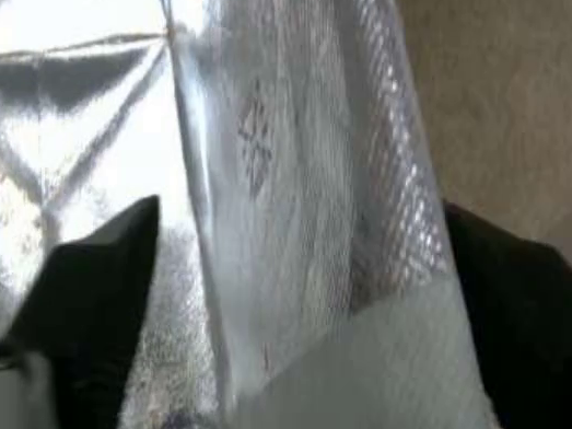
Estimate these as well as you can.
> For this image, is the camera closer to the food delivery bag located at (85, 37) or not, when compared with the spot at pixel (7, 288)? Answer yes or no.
No.
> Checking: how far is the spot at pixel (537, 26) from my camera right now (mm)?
471 mm.
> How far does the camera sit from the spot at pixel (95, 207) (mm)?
328 mm.
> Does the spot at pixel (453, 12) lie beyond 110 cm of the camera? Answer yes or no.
No.
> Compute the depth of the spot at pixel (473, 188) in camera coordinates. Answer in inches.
16.3 in.
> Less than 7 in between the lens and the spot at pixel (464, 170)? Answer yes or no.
No.
